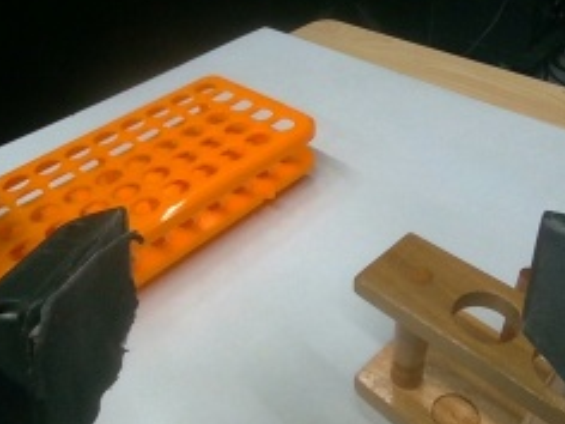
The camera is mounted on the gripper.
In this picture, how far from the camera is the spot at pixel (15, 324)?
The spot at pixel (15, 324) sits about 61 millimeters away.

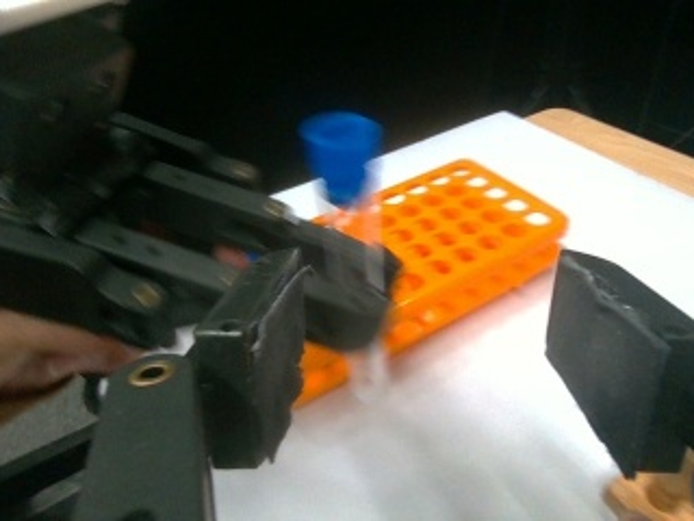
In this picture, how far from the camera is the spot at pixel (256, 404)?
The spot at pixel (256, 404) sits about 73 millimeters away.

